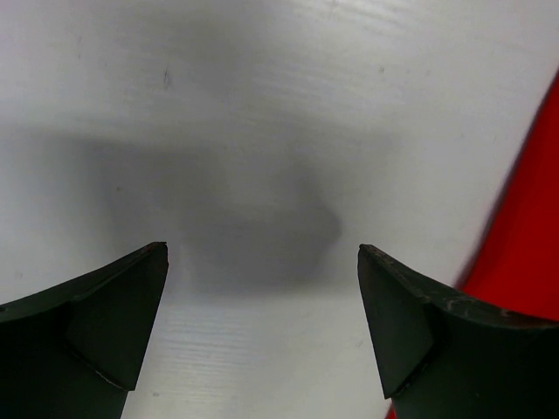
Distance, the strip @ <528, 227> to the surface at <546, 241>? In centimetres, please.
1.4 centimetres
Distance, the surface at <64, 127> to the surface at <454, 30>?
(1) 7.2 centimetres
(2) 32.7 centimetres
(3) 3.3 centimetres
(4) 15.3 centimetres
(4) 15.3 centimetres
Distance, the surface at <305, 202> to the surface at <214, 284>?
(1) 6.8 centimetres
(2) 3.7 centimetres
(1) 6.8 centimetres
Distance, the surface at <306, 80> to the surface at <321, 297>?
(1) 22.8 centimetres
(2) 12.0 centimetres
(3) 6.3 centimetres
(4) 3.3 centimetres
(2) 12.0 centimetres
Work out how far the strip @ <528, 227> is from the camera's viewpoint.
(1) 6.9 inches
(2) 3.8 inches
(1) 6.9 inches
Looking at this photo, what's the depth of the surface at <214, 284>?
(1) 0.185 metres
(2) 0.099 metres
(1) 0.185 metres
